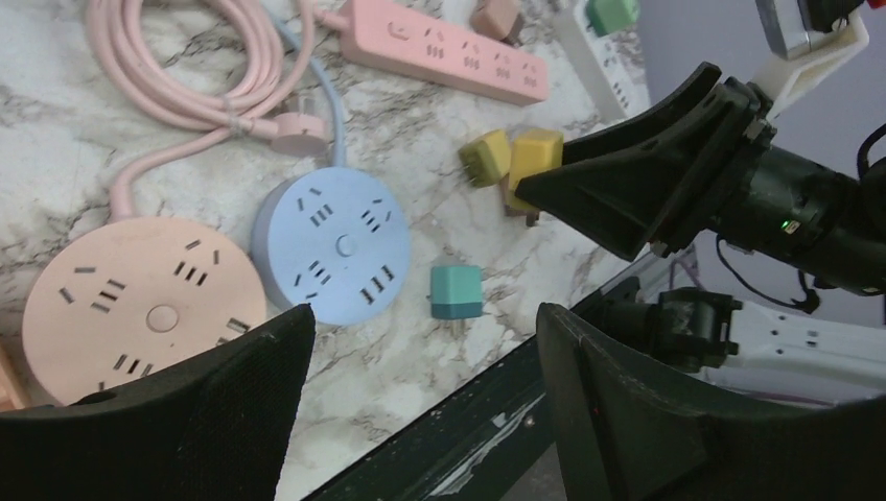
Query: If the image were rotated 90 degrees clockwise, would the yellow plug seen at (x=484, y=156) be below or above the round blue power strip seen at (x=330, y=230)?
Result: Below
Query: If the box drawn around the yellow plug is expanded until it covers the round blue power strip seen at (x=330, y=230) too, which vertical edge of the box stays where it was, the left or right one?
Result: Right
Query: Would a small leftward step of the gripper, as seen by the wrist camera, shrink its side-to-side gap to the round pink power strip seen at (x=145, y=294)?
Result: Yes
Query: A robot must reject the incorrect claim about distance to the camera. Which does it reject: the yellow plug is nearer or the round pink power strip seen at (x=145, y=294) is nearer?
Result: The yellow plug is nearer
